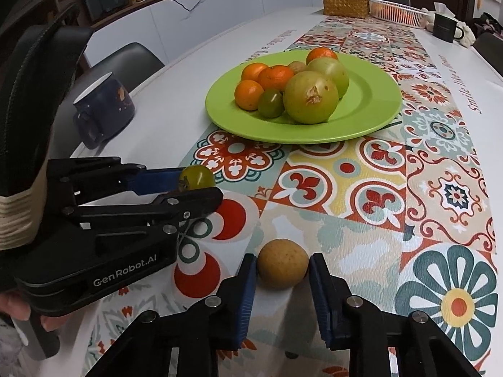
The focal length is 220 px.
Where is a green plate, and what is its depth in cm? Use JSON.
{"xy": [369, 111], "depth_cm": 18.8}
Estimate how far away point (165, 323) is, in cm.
6.7
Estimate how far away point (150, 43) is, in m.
0.706
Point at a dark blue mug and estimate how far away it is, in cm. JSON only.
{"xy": [105, 106], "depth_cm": 21.4}
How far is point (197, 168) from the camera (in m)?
0.151
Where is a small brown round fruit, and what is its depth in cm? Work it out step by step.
Position in the image: (282, 263)
Endpoints: (257, 264), (308, 264)
Size in pixels = 308 - 257 = 51 px
Physical size ~ 2.7 cm
Depth = focal length * physical size / size in pixels = 220 * 2.7 / 51 = 11.6 cm
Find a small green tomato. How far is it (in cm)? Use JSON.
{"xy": [196, 177], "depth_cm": 14.7}
